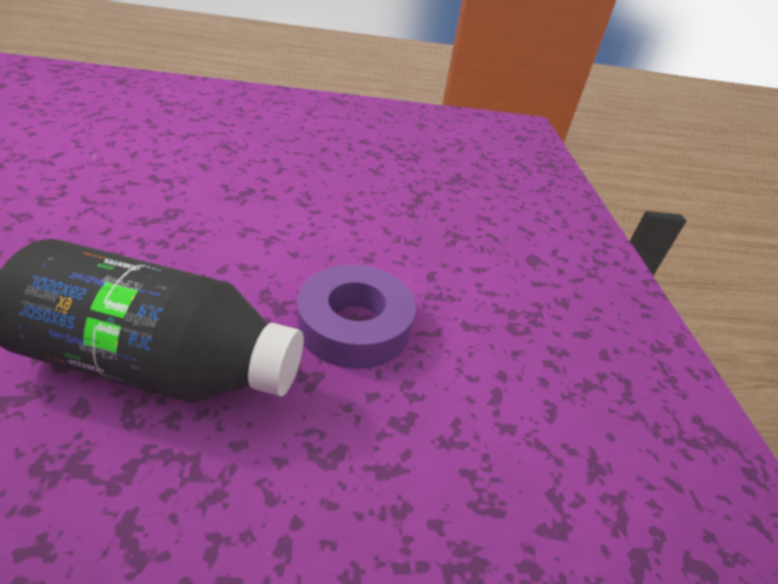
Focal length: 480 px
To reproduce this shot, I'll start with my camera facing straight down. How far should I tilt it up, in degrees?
Around 50°
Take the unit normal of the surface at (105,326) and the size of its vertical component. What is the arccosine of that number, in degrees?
Around 49°
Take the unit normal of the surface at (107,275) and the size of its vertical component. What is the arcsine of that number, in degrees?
Around 85°
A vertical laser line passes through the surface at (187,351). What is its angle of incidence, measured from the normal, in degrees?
Around 58°
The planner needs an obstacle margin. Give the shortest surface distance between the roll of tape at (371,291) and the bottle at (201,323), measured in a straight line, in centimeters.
Around 1.6 centimeters
